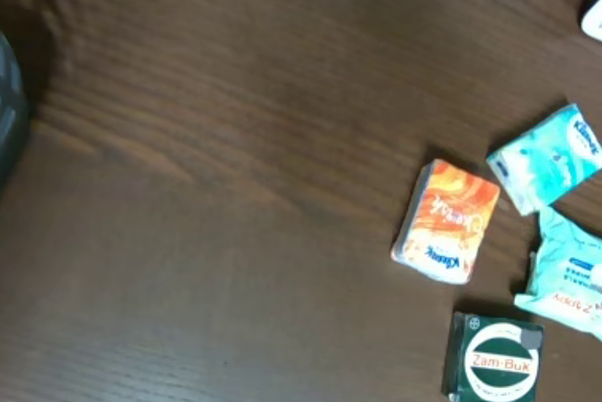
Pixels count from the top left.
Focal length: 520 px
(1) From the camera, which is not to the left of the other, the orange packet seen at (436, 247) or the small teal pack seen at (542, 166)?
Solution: the small teal pack
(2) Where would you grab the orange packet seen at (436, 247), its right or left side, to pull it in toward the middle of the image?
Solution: left
